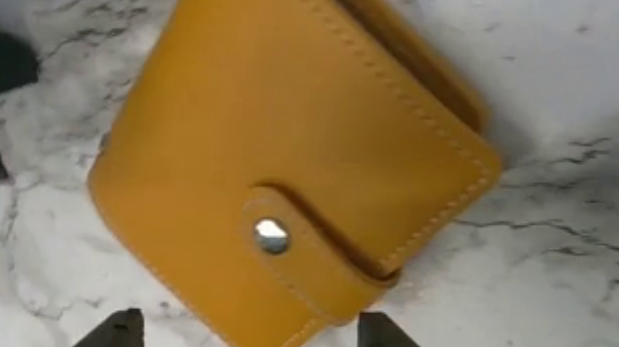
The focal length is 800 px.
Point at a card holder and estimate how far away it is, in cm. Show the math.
Position in the image: (295, 143)
Edge pixels: (164, 31), (401, 268)
Span in pixels = √((401 - 164)² + (268 - 31)²) = 335 px
Physical span ≈ 7.8 cm
Distance from the camera = focal length · physical span / span in pixels = 800 · 7.8 / 335 = 18.6 cm
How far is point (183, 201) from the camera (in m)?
0.205
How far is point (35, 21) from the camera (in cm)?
23.7
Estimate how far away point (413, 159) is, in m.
0.162
